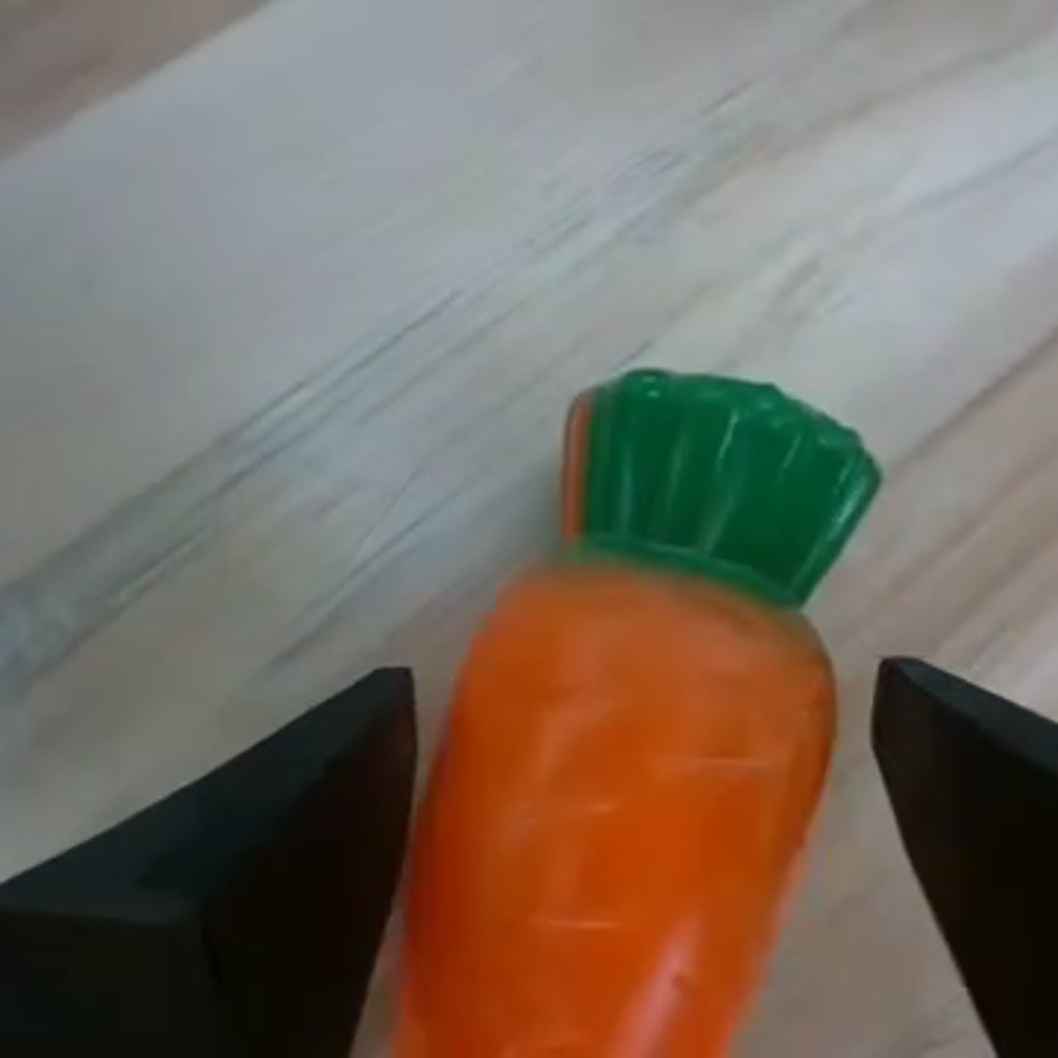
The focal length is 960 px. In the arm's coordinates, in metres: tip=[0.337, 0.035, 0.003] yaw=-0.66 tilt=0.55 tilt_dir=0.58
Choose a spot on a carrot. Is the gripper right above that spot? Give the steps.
Carrot: pixel (624, 789)
Going straight down, the gripper lands at: (641, 705)
Gap right in the picture ≈ -0.008 m
Gap up in the picture ≈ -0.008 m
Picture right, in the arm's axes = (cos(yaw), sin(yaw)) = (cos(-0.66), sin(-0.66)) = (0.790, -0.613)
Picture up, in the arm's axes = (-sin(yaw), cos(yaw)) = (0.613, 0.790)
Move = gap right × picture right + gap up × picture up = -0.008 × (0.790, -0.613) + (-0.008) × (0.613, 0.790) = (-0.011, -0.001) m
Goal = tip + move = (0.337, 0.035) + (-0.011, -0.001) = (0.326, 0.034) m
Length of the move = √((-0.011)² + (-0.001)²) = 0.011 m
Lined up (within 0.02 m)? 0.011 < 0.02, so yes
